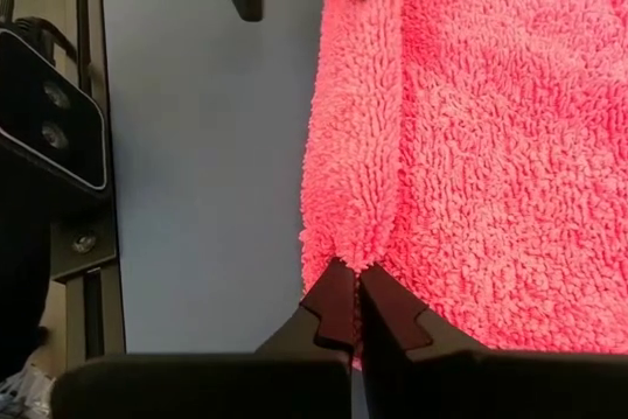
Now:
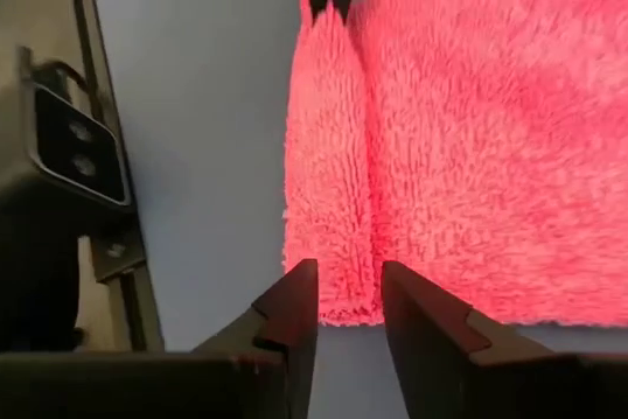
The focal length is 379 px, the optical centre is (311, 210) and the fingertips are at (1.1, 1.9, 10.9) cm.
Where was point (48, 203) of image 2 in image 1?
[0, 174]
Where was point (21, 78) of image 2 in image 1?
out of view
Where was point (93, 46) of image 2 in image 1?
[92, 18]
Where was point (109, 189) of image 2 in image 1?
[84, 170]
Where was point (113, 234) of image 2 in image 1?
[82, 224]
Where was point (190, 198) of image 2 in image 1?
[180, 193]
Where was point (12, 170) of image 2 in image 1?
out of view
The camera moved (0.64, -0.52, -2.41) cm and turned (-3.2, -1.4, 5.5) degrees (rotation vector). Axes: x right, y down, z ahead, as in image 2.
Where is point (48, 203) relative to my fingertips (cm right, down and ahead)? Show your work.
In image 1: (0, 174)
Lens distortion: small
Without the rotation = (0, 174) rotated by (3.2, 1.4, -5.5) degrees = (11, 183)
Parallax in x = 11 - 48 = -37 px
Pixels from centre = 11 - 311 = -300 px
Depth = (focal length * move right - pixels from centre * move ahead) / parallax = (379 * 0.64 - (-300) * (-2.41)) / (-37) = (242.56 - 723) / (-37) = -480.44 / (-37) = 13.0 cm
Right of the camera = (x - centre x) * depth / focal length = (48 - 311) * 13.0 / 379 = -9.0 cm
Down from the camera = (y - centre y) * depth / focal length = (203 - 210) * 13.0 / 379 = -0.2 cm
From the fingertips = (right, down, depth) - fingertips = (-9.0, -0.2, 13.0) - (1.1, 1.9, 10.9) = (-10.1, -2.1, 2.1) cm
Between the fingers? no
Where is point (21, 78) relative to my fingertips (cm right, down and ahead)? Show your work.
In image 1: out of view, so can't triangulate
Depth: about 13.8 cm
Right of the camera: about -10.7 cm
Down from the camera: about -4.9 cm
From the fingertips = (right, down, depth) - fingertips = (-10.7, -4.9, 13.8) - (1.1, 1.9, 10.9) = (-11.8, -6.8, 2.9) cm
Between the fingers? no
